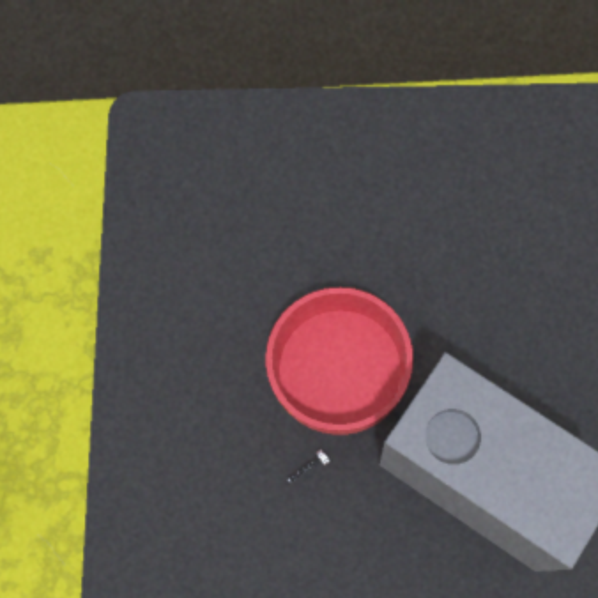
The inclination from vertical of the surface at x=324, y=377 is 90°.
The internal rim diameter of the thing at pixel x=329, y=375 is 6.1 cm.
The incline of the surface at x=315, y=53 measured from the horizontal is 90°.
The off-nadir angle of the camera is 17°.
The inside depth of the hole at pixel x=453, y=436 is 0.8 cm.
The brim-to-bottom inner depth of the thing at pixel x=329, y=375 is 2.3 cm.
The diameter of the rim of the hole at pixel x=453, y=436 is 2.2 cm.
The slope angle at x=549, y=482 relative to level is 0°.
